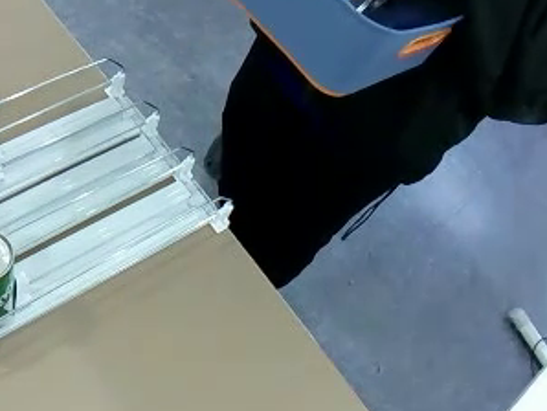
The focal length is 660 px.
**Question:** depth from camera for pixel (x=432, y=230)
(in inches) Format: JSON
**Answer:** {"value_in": 84.6}

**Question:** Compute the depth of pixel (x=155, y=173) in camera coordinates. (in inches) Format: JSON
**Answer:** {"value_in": 31.2}

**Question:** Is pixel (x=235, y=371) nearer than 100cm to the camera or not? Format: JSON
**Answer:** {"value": true}

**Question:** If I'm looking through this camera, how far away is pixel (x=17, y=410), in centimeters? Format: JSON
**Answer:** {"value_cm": 59.9}

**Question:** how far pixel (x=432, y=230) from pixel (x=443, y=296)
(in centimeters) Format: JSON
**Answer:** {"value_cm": 23.1}

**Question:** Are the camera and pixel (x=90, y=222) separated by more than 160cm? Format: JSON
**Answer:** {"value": false}

